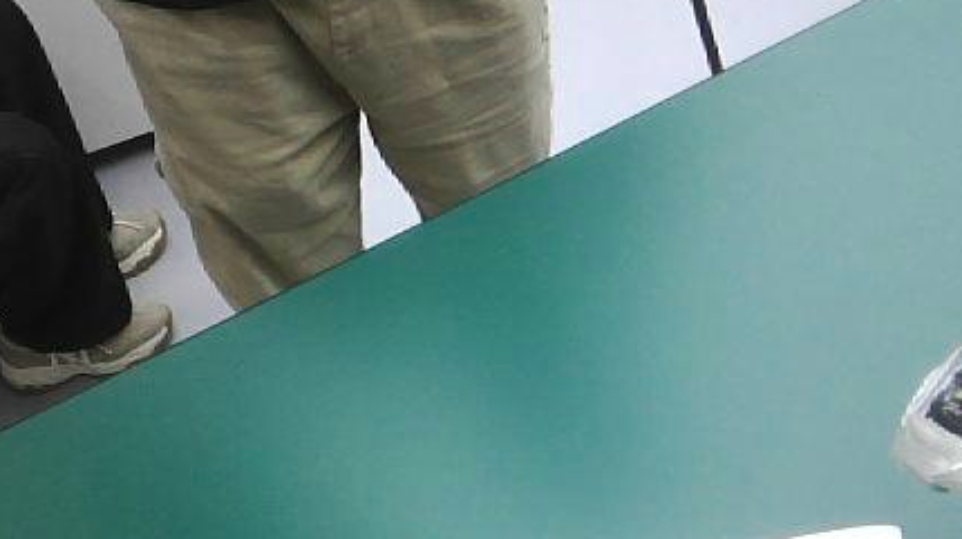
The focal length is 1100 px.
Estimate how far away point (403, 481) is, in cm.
60.2
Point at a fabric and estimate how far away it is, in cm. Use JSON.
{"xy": [428, 43], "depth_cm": 84.5}
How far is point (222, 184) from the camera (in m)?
0.933
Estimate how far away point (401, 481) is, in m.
0.602
